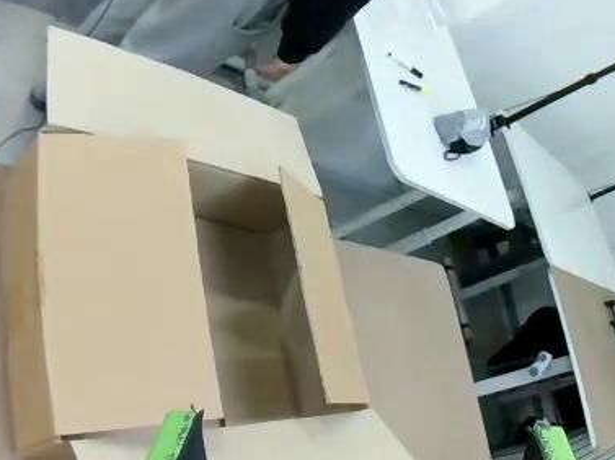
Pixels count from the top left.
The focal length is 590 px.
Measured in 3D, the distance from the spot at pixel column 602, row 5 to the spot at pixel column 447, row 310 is 4.5 ft.
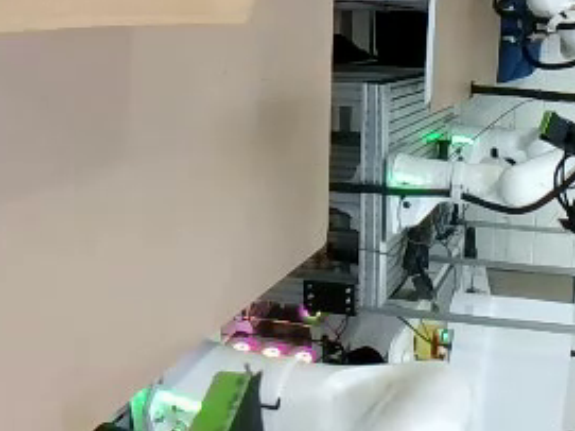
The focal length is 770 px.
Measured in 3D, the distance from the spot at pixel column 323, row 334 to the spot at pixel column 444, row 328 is 1.4 ft.
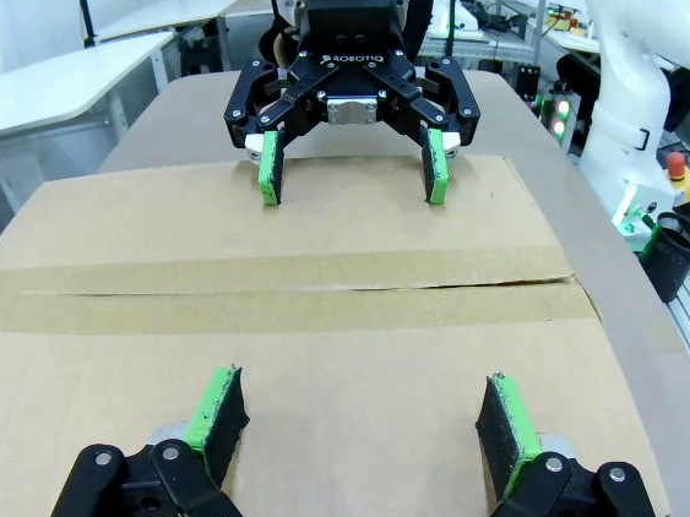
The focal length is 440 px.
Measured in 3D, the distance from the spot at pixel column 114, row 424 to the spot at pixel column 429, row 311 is 0.4 ft.
